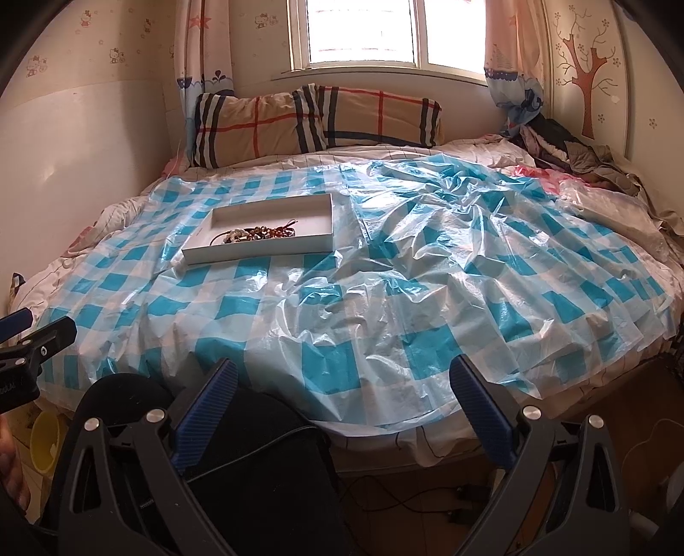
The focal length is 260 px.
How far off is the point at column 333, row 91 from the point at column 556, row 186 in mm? Roughly 1048 millimeters.
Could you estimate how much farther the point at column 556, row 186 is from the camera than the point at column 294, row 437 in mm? Roughly 521 millimeters.
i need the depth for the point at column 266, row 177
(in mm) Roughly 881 millimeters.
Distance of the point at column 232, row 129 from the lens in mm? Roughly 954 millimeters.
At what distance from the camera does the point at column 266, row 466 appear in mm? Roughly 168 millimeters.
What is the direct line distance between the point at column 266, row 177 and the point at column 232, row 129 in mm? Roughly 383 millimeters.
